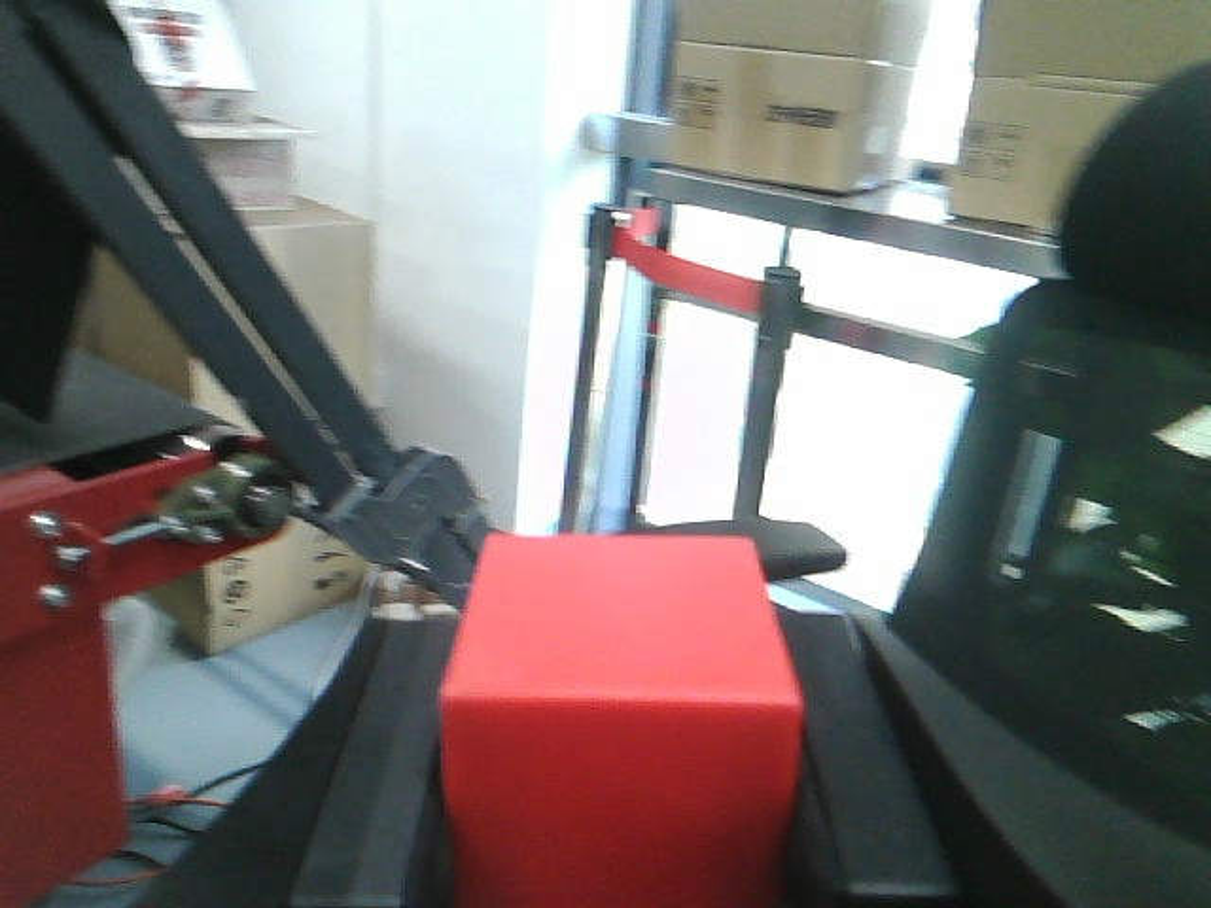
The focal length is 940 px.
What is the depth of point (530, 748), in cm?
8.1
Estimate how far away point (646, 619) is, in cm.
8.9
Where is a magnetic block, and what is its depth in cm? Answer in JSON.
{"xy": [617, 738], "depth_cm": 8.0}
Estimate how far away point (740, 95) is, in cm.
115.3
